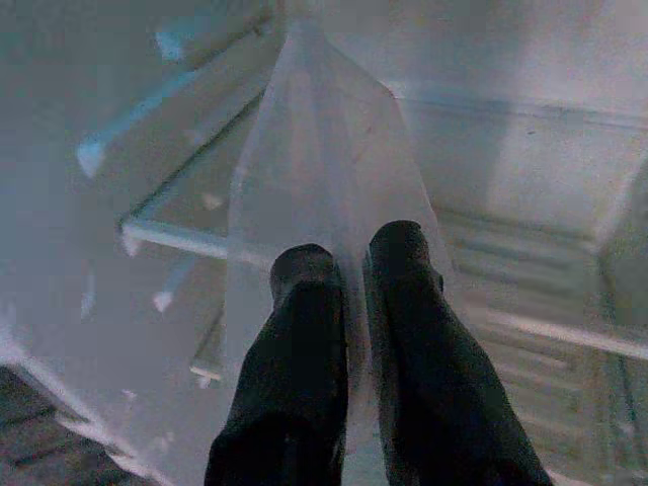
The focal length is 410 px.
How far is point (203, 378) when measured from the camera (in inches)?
14.35

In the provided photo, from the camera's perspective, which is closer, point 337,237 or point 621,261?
point 337,237

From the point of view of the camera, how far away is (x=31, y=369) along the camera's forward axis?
0.697ft

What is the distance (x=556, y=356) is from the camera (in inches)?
13.22

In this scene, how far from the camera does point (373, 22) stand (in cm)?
33.2

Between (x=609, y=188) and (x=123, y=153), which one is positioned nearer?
(x=123, y=153)

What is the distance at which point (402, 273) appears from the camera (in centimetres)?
8.1

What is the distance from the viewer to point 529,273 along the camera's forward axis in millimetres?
386

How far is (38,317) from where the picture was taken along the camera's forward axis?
0.207 meters

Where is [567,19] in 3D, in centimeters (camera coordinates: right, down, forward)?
(17.2, -15.3, 28.9)

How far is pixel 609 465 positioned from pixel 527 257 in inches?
7.08

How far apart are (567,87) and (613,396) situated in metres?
0.241

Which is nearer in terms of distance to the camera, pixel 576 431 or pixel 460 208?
pixel 576 431

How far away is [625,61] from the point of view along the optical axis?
29.5 centimetres

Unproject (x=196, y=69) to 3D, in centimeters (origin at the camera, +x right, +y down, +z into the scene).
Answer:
(-8.3, -11.0, 26.8)

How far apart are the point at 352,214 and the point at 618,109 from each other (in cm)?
32.3

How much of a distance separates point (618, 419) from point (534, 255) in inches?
6.02

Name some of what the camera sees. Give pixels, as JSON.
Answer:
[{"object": "clear plastic bag", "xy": [321, 151]}]
